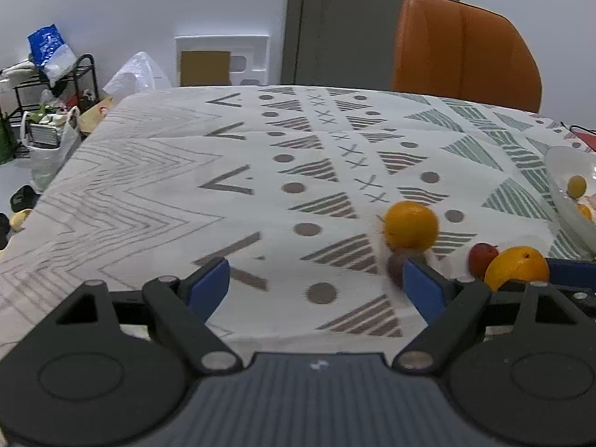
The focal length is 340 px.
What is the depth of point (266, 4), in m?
1.408
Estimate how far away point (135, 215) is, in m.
0.218
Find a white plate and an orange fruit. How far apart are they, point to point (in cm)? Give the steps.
White plate: at (564, 161), depth: about 31.8 cm
Orange fruit: at (410, 224), depth: about 21.0 cm
Difference in the image plane: about 23.5 cm
Depth difference = 31.8 - 21.0 = 10.8 cm
Distance = sqrt(difference in the image plane^2 + depth difference^2) = sqrt(23.5^2 + 10.8^2) = 25.9 cm
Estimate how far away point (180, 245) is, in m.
0.202
